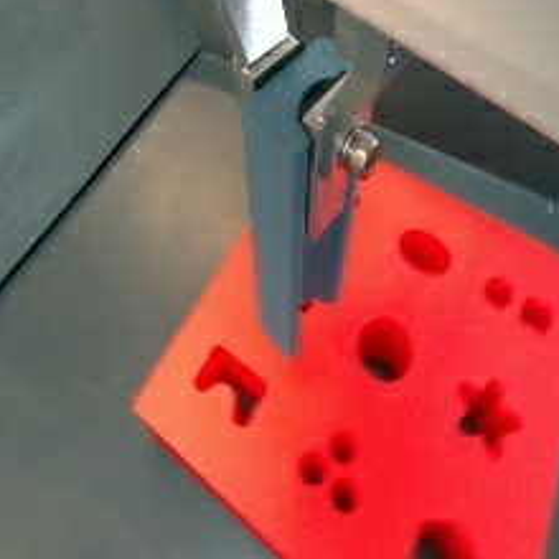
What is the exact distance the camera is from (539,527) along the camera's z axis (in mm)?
213

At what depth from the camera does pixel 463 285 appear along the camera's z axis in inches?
10.87

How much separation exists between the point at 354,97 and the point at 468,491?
0.191m

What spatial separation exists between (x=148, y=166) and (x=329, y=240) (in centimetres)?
29.7

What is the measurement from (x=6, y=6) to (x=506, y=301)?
0.466m

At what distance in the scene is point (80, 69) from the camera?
39.9 cm

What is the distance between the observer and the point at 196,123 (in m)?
0.434

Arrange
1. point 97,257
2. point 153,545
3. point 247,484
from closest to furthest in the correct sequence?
point 247,484 → point 153,545 → point 97,257

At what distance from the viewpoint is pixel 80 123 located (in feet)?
1.299

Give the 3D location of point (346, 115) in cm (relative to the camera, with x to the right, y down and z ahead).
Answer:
(1.9, -3.5, 11.1)

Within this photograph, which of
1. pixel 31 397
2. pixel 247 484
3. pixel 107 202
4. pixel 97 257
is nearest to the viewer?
pixel 247 484

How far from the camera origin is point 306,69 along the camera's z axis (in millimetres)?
128

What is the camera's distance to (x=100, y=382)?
0.312 metres

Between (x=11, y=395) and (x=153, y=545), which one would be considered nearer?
(x=153, y=545)

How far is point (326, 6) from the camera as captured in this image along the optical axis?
0.375 meters

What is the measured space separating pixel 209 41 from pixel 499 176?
1.123 feet

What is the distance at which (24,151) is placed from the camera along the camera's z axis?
14.36 inches

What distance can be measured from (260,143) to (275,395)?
6.05 inches

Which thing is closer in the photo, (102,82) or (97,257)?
(97,257)

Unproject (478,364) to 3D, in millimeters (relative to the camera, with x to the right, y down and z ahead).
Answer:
(127, 40, 252)

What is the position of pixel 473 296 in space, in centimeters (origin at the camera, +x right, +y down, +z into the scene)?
(13.4, 0.8, 27.3)

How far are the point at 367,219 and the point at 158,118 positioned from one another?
26.4 cm

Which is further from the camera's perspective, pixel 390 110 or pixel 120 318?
pixel 390 110
